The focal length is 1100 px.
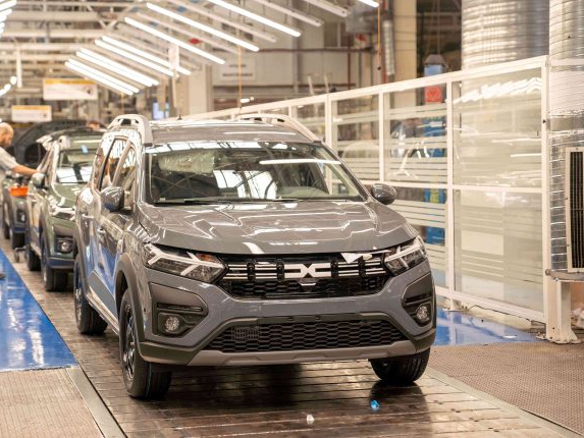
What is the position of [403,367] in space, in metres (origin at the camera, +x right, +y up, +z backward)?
(0.70, -0.93, -6.93)

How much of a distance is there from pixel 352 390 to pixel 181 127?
89.1 inches

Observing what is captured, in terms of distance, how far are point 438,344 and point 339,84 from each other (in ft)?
97.0

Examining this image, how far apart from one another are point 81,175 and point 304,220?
7.18 meters

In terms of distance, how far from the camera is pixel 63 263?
11927 mm

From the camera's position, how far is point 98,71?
28307 millimetres

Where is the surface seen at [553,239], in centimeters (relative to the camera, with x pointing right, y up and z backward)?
(202, -16, -854)

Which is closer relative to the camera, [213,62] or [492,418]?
[492,418]

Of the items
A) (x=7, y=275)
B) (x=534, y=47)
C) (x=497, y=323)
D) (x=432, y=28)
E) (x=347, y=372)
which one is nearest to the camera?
(x=347, y=372)

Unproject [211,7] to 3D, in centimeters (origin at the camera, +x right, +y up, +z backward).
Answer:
(-139, 365, -1892)

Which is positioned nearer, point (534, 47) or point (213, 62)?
point (534, 47)

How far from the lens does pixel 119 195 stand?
6.93 m

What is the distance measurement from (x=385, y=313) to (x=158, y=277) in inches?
50.8

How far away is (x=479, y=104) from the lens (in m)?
9.94

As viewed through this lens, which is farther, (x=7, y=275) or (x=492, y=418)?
(x=7, y=275)

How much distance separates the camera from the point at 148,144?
7.43 meters

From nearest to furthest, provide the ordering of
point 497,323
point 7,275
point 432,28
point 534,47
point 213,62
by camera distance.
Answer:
point 497,323, point 534,47, point 7,275, point 213,62, point 432,28

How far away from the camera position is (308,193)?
729cm

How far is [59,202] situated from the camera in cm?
1213

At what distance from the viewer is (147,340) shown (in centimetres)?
620

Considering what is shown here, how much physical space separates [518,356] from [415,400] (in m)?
1.69

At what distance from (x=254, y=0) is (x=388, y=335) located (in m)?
9.42

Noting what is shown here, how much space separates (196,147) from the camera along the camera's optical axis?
7408 millimetres
